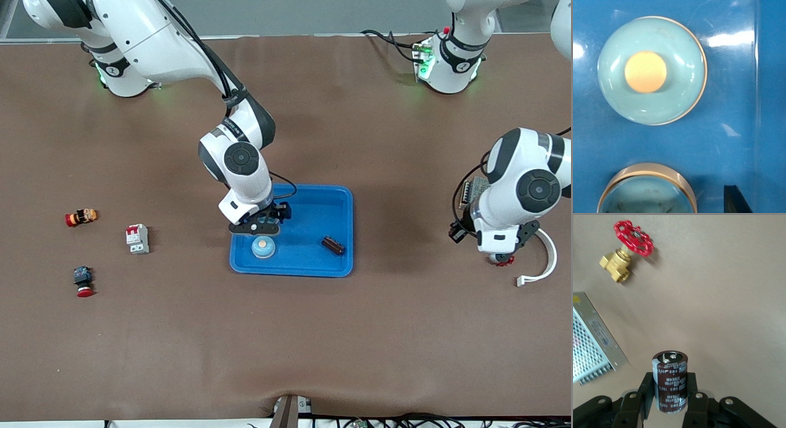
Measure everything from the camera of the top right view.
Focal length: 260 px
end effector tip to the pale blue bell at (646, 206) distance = 25 millimetres
